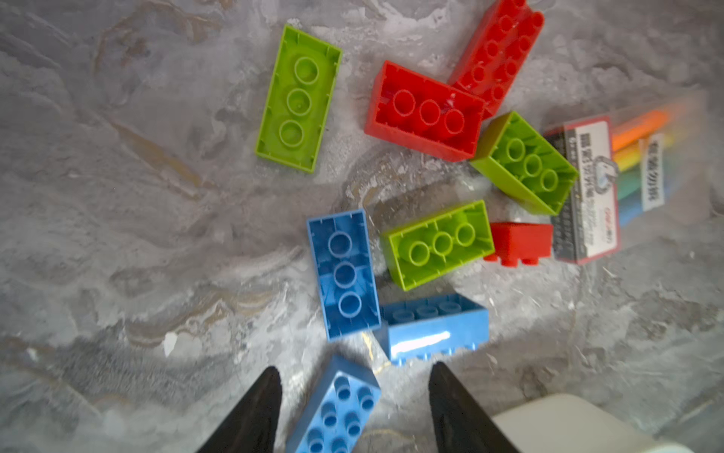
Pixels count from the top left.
The blue brick near (338, 231) — how wide is it in reality?
(a) 31 millimetres
(b) 19 millimetres
Answer:
a
Tell me the distance from the viewpoint to the blue brick near (338, 231).
(a) 138 millimetres
(b) 206 millimetres
Answer:
a
The blue brick near (338, 231) to the small blue lego near (431, 326), how far?
(a) 34 millimetres
(b) 329 millimetres
(c) 73 millimetres
(d) 155 millimetres
Answer:
c
How far from the camera would you say the small blue lego near (431, 326) is?
(a) 69 millimetres
(b) 144 millimetres
Answer:
b
